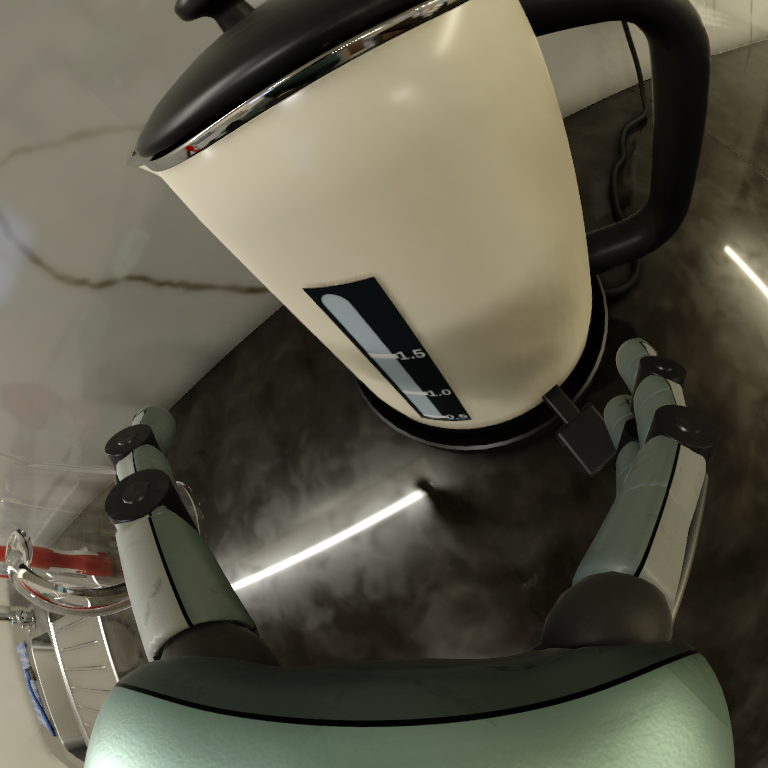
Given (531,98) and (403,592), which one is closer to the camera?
(531,98)

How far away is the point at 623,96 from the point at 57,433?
0.75 meters

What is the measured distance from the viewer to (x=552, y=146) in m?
0.07

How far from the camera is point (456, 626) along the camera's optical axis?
0.19 metres

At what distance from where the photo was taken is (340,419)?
272 mm

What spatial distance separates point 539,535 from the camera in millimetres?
189

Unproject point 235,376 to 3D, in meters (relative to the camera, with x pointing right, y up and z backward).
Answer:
(-0.147, 0.007, -0.340)

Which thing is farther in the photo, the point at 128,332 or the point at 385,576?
the point at 128,332

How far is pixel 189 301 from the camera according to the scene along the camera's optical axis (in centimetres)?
28.3

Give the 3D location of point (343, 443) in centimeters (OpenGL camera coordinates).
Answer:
(-3.0, -4.4, -26.4)

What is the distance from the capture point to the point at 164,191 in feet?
0.65

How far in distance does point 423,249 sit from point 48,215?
0.877ft

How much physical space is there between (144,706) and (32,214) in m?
0.29

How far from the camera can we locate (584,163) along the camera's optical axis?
24.6 centimetres

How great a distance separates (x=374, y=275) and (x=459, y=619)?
8.17 inches

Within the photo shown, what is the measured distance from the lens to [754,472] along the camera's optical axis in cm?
13.5

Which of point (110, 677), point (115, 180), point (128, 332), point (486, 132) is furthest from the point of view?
point (110, 677)

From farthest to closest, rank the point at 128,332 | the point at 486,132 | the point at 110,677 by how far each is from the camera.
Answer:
the point at 110,677
the point at 128,332
the point at 486,132

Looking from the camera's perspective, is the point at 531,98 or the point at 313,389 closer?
the point at 531,98

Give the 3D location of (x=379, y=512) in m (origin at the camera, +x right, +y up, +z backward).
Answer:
(-0.003, -0.087, -0.236)

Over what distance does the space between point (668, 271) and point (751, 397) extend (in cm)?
10.5

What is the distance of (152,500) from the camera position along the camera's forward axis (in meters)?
0.07

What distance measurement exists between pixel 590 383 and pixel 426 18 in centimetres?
20.1
